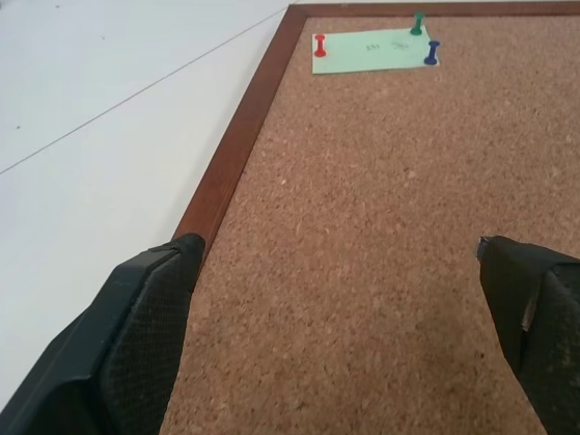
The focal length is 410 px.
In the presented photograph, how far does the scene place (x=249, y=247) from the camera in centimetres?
16.3

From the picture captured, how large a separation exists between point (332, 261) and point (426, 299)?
3.6 cm

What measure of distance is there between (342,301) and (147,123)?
0.171m

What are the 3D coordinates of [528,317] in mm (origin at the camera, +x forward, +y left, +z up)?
(76, -46, -19)

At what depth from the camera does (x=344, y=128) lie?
0.205m

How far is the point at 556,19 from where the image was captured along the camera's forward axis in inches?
9.85

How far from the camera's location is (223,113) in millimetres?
245

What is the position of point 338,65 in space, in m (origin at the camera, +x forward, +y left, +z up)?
(0.244, -0.029, 0.091)

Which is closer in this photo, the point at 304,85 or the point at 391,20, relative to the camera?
the point at 304,85

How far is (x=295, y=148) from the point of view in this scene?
0.199m

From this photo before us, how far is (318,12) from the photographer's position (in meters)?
0.292

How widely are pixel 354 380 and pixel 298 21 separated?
0.248 meters

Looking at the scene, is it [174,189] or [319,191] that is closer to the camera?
[319,191]

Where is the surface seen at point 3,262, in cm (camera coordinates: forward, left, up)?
(18.8, 12.9, -2.0)

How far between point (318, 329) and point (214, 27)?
0.907 ft

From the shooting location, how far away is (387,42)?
0.842 ft

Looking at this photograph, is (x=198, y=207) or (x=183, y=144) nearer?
(x=198, y=207)

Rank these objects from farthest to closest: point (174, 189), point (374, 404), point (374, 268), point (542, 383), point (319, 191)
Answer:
point (174, 189)
point (319, 191)
point (374, 268)
point (374, 404)
point (542, 383)

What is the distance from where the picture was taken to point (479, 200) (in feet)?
0.534

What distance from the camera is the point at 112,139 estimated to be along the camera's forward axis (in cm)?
24.1

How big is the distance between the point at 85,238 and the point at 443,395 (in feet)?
0.534

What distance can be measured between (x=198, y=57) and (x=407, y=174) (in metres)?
0.193

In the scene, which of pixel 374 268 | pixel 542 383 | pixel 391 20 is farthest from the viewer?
pixel 391 20
